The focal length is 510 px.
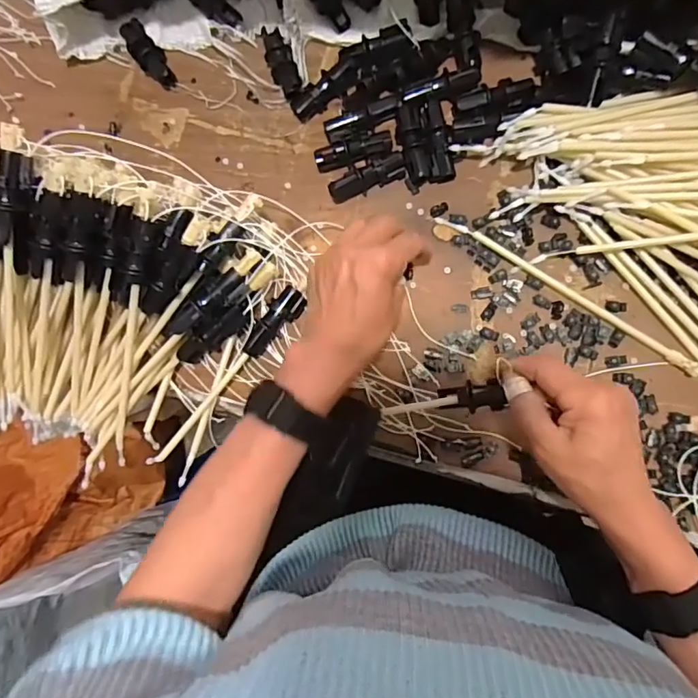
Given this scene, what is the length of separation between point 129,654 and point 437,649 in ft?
0.507

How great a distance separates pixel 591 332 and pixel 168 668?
0.362 m

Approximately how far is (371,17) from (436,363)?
1.036ft

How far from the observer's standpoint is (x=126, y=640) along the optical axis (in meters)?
0.265

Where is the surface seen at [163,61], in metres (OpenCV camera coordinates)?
(-0.168, -0.263, 0.461)

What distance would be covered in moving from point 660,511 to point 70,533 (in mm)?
831

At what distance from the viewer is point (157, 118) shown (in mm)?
469

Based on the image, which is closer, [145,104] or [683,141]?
[683,141]

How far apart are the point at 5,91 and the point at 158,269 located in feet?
0.928

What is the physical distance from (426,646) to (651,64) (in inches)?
16.56

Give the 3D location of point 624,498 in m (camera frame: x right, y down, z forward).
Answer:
(0.163, 0.088, 0.301)

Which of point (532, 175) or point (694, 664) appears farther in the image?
point (532, 175)

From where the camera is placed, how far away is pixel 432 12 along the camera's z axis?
435 mm

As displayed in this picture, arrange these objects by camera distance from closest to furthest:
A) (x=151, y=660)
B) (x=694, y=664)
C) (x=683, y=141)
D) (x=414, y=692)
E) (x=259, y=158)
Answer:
(x=414, y=692) < (x=151, y=660) < (x=694, y=664) < (x=683, y=141) < (x=259, y=158)

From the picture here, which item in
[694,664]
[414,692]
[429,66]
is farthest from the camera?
[429,66]

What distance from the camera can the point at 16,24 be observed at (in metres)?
0.481

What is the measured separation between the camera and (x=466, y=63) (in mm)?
422

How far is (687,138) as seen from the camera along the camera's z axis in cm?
36.9

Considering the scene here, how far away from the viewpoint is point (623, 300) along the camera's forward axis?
1.338 feet

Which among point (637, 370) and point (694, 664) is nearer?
point (694, 664)

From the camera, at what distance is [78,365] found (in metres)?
0.423

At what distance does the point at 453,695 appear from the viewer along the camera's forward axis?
200mm

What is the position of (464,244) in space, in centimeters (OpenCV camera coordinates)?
(9.8, -8.9, 42.7)
